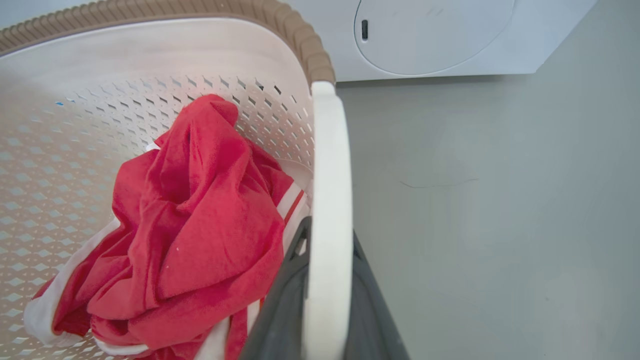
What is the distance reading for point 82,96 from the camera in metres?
0.199

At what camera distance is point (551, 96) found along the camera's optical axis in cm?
20.7

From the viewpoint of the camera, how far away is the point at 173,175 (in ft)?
0.594

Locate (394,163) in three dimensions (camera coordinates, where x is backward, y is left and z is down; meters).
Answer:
(-0.227, -0.070, -0.033)

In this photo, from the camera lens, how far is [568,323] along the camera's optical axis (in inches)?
6.77

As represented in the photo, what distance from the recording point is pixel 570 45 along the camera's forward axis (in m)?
0.213

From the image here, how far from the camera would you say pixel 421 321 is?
19.3 centimetres

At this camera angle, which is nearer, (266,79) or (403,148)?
(266,79)

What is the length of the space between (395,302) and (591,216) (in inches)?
6.60

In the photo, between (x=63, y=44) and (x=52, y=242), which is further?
(x=52, y=242)

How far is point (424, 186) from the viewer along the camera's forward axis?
0.216 meters

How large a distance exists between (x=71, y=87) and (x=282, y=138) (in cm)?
17.6

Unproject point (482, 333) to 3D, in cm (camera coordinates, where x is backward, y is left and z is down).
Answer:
(-18.1, -12.5, 10.3)

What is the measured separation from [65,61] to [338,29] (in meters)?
0.212

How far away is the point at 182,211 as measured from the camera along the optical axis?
0.543 feet

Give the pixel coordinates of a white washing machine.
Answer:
(449, 40)

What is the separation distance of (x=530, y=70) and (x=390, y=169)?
0.160 m
